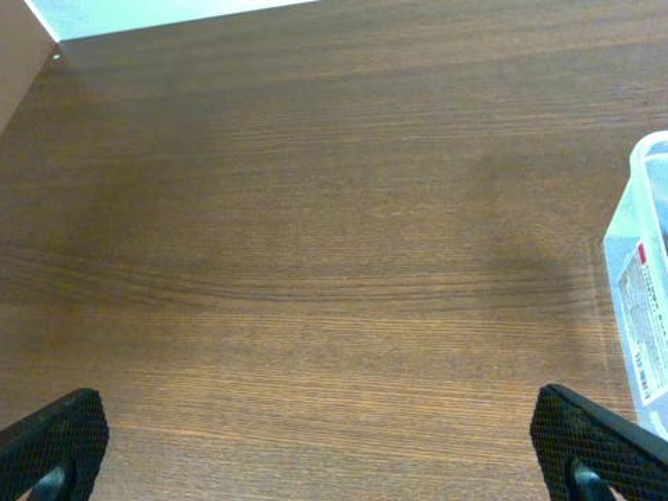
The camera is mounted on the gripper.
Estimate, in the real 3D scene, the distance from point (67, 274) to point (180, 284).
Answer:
Around 12.6 centimeters.
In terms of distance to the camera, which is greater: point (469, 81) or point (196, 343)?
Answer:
Point (469, 81) is the farther one.
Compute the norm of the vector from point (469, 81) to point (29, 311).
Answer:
Estimated: 48.0 centimeters.
